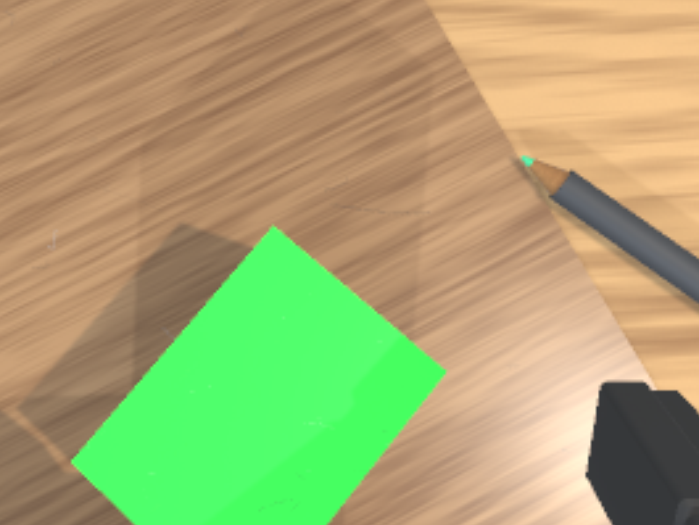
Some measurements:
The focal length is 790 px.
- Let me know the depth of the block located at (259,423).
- 13.9 centimeters
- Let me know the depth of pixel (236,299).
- 14.1 centimeters
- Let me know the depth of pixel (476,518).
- 18.6 centimeters
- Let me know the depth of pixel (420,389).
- 14.1 centimeters
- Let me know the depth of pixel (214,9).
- 19.6 centimeters
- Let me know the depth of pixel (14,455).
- 18.2 centimeters
